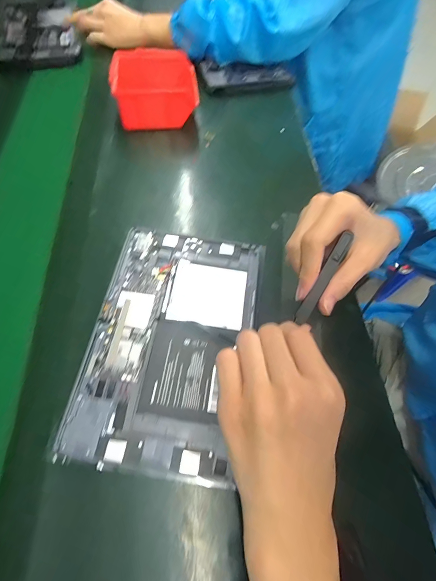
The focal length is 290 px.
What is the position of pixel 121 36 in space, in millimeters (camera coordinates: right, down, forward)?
(-198, -522, 603)

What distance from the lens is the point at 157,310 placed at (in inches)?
12.83

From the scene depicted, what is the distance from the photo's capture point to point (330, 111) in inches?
29.70

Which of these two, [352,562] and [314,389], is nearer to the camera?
[314,389]

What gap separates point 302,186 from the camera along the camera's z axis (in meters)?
0.463

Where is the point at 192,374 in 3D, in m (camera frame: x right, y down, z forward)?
(-0.025, 0.084, 0.296)

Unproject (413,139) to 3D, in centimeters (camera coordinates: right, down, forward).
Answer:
(81.7, -63.3, 122.8)

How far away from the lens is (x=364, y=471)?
365mm

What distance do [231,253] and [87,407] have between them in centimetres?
22.7

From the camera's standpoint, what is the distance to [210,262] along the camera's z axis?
1.178ft

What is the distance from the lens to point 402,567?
0.977 feet

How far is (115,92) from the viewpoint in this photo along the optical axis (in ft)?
1.489

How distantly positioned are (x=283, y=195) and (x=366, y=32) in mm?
523

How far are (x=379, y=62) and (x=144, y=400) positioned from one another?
37.06 inches

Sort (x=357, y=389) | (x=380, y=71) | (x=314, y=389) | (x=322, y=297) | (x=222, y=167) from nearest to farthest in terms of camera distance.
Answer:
(x=314, y=389), (x=322, y=297), (x=357, y=389), (x=222, y=167), (x=380, y=71)

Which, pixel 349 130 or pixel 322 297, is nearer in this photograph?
pixel 322 297

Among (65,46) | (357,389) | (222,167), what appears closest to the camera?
(357,389)

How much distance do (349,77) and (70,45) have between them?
0.638 meters

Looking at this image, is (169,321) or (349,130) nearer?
(169,321)

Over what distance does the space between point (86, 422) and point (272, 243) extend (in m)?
0.306

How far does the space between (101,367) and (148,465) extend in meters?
0.102

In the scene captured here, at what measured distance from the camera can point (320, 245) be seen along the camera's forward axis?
22.7cm

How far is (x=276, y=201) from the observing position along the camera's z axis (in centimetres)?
44.9
